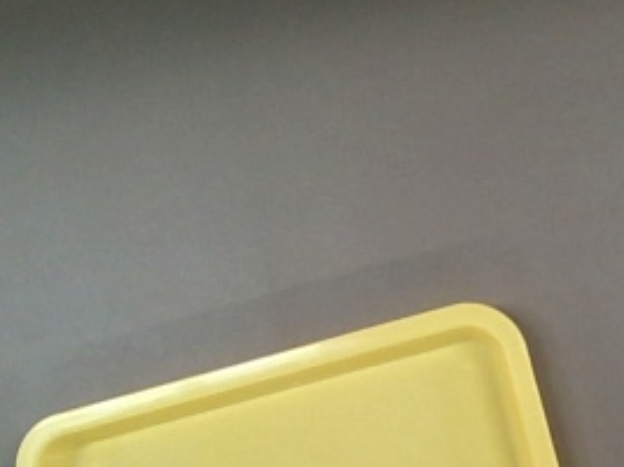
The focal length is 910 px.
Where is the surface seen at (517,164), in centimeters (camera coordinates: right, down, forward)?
(13.3, -4.5, 58.3)

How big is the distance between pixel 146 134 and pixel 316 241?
0.133m

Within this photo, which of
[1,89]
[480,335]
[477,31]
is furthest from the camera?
[1,89]

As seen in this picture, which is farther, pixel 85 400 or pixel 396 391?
pixel 85 400

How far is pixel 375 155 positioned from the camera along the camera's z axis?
603 millimetres

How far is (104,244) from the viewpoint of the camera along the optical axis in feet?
2.080

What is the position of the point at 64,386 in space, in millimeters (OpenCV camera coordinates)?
(-162, 103, 630)

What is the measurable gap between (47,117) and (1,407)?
19.5cm

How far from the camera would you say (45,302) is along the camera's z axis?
63.9cm

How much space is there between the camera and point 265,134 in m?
0.619

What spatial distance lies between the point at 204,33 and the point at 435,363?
0.865 feet

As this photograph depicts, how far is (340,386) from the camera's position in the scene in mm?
591

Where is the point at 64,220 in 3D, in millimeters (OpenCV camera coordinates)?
(-160, -6, 641)

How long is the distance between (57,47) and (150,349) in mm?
208

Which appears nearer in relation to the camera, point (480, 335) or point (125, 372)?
point (480, 335)

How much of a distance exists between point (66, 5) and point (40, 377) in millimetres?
246

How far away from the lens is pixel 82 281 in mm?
635

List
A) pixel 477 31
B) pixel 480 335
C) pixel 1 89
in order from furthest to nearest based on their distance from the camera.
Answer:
1. pixel 1 89
2. pixel 477 31
3. pixel 480 335

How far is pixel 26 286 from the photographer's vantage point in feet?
2.107

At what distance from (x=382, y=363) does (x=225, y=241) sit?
0.427 feet

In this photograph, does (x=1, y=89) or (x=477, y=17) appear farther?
(x=1, y=89)

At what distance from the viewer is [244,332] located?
609mm

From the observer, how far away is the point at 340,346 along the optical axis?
569 millimetres
